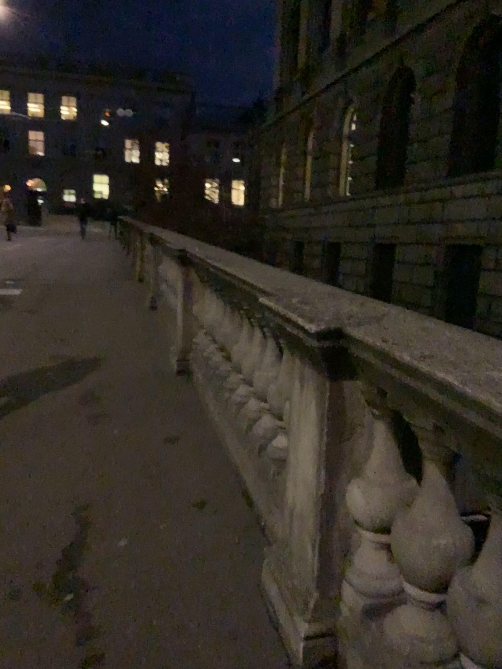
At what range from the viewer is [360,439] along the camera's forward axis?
5.29 feet

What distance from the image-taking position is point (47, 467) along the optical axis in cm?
293

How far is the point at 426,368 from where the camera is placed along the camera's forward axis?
43.0 inches

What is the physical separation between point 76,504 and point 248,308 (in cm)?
133

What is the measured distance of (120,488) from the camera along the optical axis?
8.95 ft

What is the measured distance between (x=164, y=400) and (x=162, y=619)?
7.38ft

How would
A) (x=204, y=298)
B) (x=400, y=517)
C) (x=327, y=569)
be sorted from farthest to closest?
(x=204, y=298)
(x=327, y=569)
(x=400, y=517)

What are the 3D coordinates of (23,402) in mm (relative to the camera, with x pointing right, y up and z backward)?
(-1594, -531, -3949)

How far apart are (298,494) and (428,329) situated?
2.45 ft

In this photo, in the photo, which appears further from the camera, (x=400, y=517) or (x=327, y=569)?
(x=327, y=569)

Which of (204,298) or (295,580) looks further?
(204,298)

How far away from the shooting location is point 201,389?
156 inches

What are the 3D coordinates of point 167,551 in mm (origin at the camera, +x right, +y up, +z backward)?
(-329, -894, -2234)

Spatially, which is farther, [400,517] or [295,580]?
[295,580]

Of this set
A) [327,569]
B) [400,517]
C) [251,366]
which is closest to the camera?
[400,517]

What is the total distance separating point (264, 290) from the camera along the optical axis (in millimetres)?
2053

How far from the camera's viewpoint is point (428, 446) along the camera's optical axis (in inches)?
50.9

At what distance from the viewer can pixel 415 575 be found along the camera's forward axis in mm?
1389

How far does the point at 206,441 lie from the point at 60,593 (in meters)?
1.44

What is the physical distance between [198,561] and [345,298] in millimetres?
1186

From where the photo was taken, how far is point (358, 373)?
4.94 feet

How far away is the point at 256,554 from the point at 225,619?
396mm

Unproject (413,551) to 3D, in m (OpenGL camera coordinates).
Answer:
(0.40, -0.55, -1.37)
